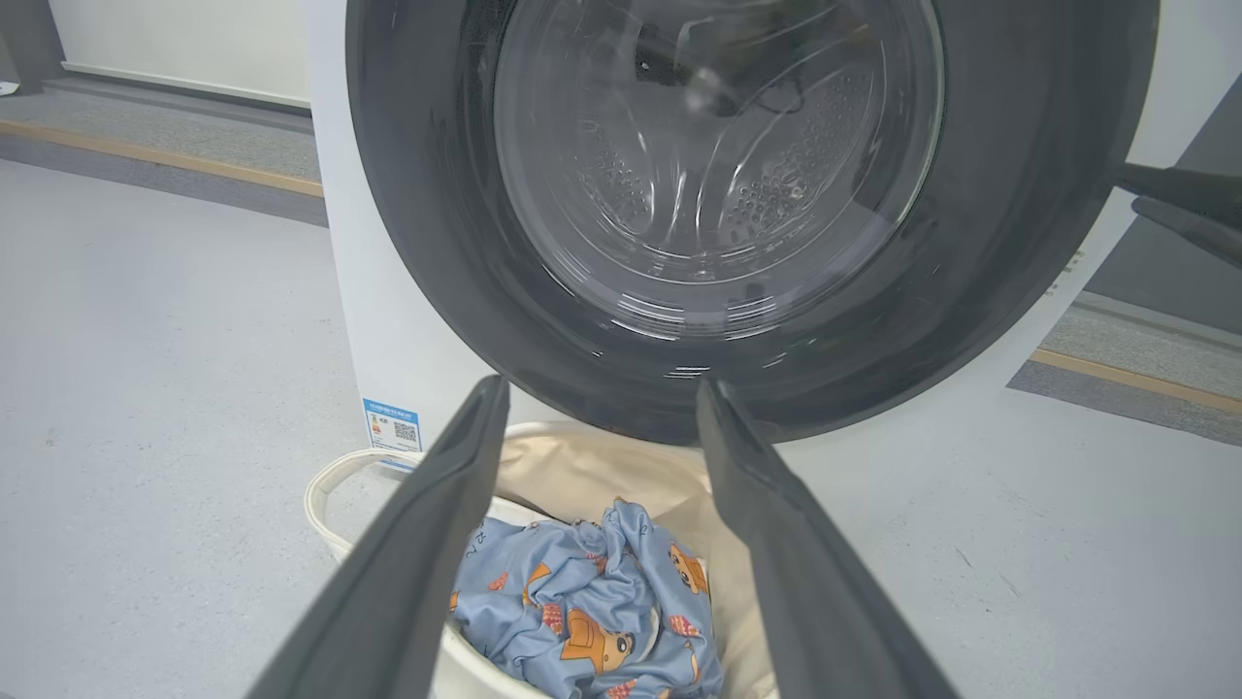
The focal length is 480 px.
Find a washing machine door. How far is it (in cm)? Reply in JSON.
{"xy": [1019, 195], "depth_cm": 28.9}
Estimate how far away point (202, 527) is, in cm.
55.4
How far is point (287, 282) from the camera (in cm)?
97.6
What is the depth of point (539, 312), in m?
0.41
